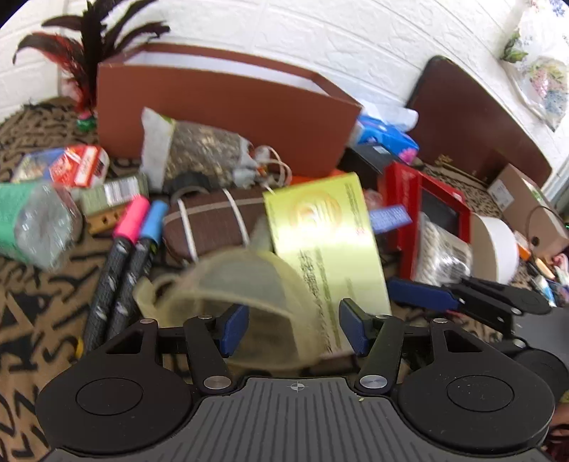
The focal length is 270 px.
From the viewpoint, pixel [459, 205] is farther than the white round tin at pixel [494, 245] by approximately forty-eight millimetres.
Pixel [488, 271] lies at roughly two hundred forty-eight millimetres from the camera.
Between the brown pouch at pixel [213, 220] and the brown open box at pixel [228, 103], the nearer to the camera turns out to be the brown pouch.
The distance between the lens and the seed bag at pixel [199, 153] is two hundred nine millimetres.
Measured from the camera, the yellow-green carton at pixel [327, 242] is one hundred seventy-one millimetres away.
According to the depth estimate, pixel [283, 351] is one hundred forty-three millimetres from the camera.
